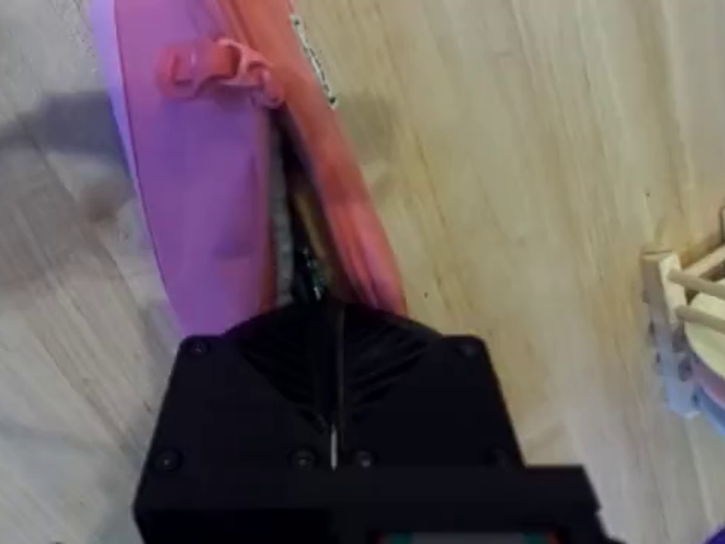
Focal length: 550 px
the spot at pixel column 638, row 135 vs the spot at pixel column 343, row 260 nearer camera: spot at pixel column 343, row 260
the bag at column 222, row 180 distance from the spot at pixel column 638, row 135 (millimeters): 259
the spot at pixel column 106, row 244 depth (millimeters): 237
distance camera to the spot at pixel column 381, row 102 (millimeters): 268
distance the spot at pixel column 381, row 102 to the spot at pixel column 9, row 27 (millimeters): 159
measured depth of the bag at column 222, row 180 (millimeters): 188
